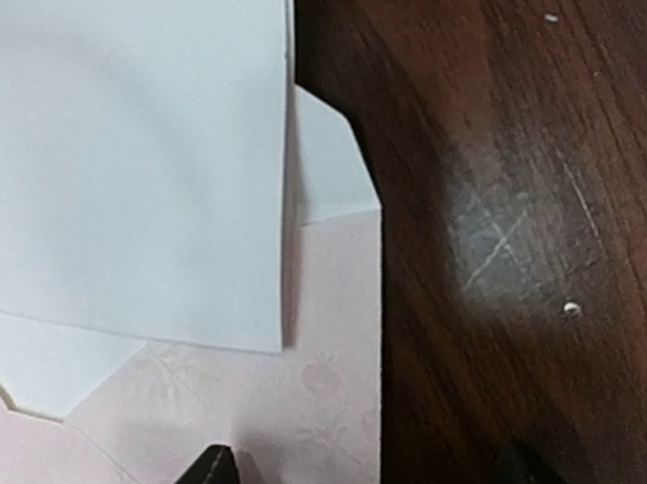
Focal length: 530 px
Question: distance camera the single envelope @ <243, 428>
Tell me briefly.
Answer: The estimated depth of the single envelope @ <243, 428> from the camera is 10.4 centimeters.

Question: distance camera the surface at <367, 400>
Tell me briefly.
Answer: The estimated depth of the surface at <367, 400> from the camera is 10.0 centimeters.

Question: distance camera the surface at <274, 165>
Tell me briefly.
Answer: The estimated depth of the surface at <274, 165> from the camera is 9.7 centimeters.

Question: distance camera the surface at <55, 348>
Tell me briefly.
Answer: The estimated depth of the surface at <55, 348> from the camera is 11.1 centimeters.

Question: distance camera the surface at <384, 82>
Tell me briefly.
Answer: The estimated depth of the surface at <384, 82> from the camera is 9.6 centimeters.

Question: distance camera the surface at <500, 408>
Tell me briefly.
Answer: The estimated depth of the surface at <500, 408> from the camera is 9.6 centimeters.

